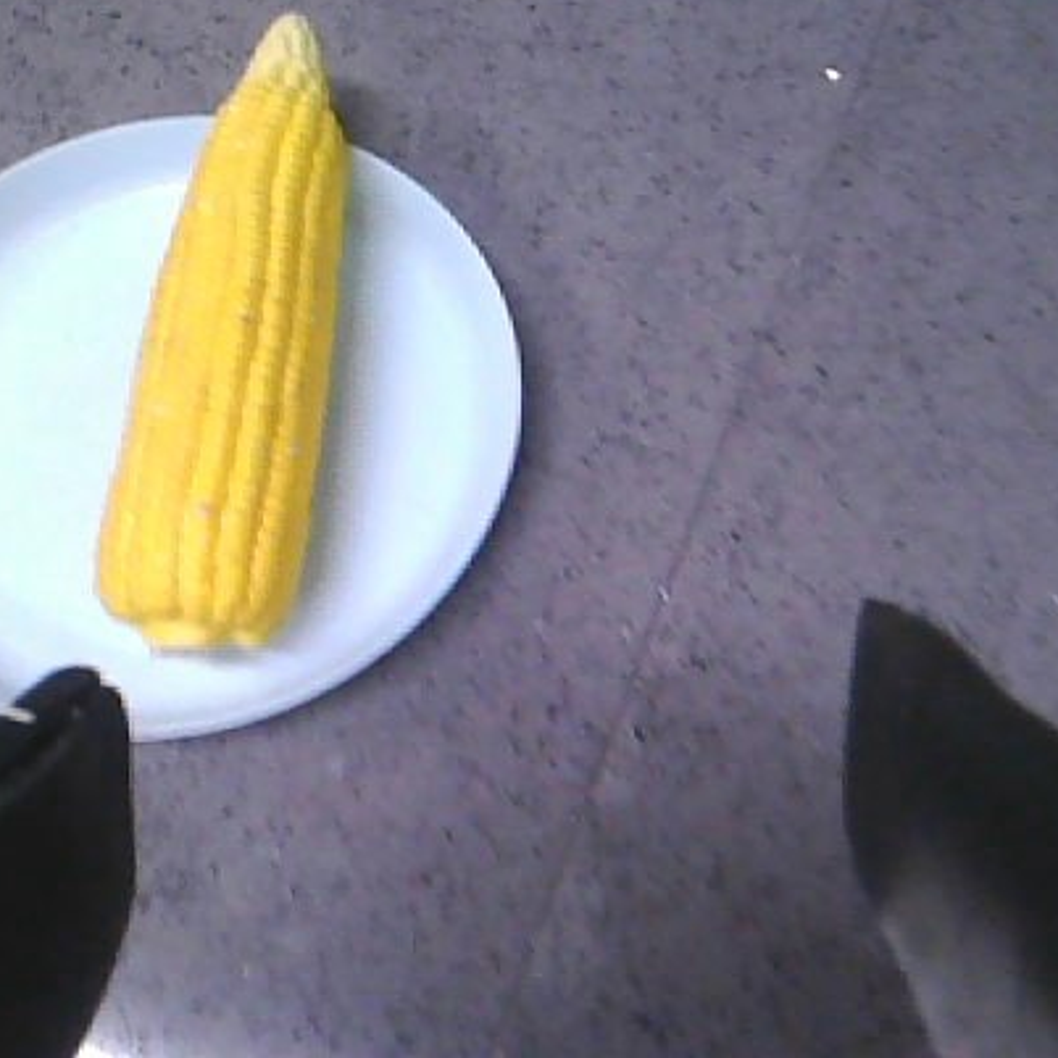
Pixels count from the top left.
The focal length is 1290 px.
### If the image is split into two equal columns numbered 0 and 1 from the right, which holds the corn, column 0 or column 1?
Column 1

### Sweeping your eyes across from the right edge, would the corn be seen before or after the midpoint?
After

